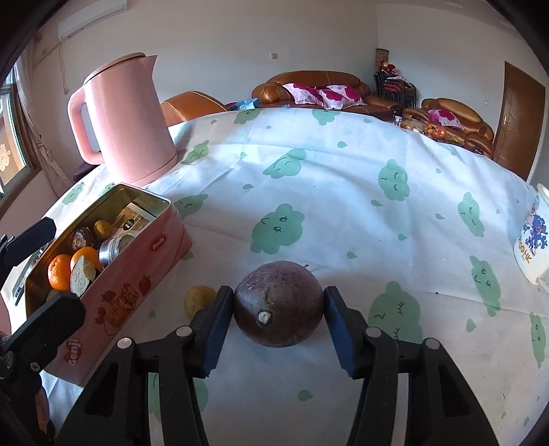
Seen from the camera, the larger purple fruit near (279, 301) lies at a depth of 9.6cm.
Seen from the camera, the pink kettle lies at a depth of 21.5cm.
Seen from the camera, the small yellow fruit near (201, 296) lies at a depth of 12.4cm.
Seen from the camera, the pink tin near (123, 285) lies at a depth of 12.7cm.
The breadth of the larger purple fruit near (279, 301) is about 4.7cm.
